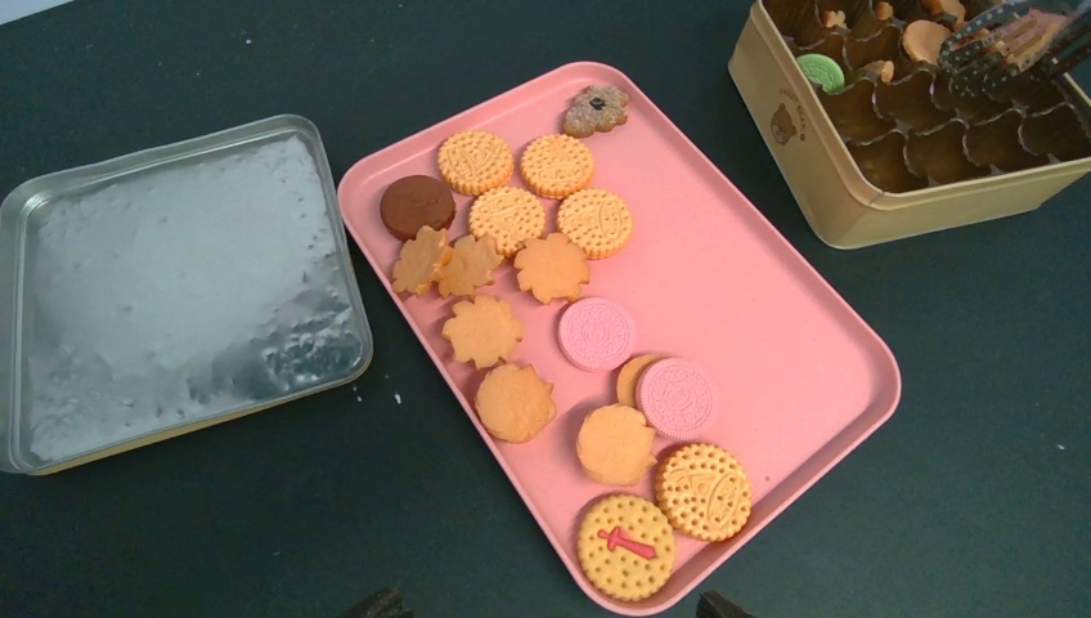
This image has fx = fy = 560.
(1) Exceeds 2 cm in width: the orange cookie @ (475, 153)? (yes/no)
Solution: yes
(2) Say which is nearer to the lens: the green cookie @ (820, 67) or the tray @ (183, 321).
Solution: the tray
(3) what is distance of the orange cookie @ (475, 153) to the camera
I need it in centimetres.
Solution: 35.8 cm
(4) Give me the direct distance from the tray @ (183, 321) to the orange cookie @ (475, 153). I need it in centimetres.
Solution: 19.5 cm
